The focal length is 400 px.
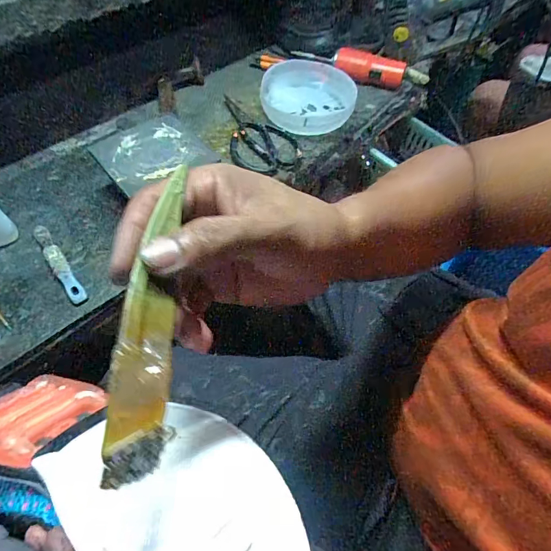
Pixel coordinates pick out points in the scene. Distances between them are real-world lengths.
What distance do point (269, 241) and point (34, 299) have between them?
369 millimetres

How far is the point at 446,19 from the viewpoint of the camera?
0.734m

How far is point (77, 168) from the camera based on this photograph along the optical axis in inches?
22.39

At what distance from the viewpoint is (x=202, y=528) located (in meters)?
0.167

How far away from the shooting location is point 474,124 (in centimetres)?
104.6

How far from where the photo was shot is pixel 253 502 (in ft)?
0.603

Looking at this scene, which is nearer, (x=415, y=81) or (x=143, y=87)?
(x=143, y=87)

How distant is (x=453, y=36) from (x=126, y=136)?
25.16 inches

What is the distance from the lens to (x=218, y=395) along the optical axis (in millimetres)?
443

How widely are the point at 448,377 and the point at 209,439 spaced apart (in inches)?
8.95

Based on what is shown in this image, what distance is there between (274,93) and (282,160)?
138 millimetres

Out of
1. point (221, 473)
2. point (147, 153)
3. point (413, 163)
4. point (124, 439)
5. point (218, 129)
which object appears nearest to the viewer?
point (124, 439)

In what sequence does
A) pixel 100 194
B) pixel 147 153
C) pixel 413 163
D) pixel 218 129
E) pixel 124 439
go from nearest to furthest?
pixel 124 439 → pixel 413 163 → pixel 147 153 → pixel 100 194 → pixel 218 129

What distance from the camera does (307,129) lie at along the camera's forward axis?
59.3cm

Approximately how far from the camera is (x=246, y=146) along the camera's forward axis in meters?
0.584

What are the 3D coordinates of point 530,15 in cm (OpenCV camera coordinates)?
(64.8, -66.0, 104.2)

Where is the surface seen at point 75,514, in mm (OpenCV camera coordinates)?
(-86, 103, 167)

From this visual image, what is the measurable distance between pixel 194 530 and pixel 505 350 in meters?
0.248

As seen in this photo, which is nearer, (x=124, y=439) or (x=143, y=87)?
(x=124, y=439)

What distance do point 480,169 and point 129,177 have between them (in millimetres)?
355

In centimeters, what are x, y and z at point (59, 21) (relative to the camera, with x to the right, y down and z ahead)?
(-25.3, -29.7, 47.1)

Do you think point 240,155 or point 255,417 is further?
point 240,155

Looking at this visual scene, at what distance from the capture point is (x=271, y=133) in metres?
0.605
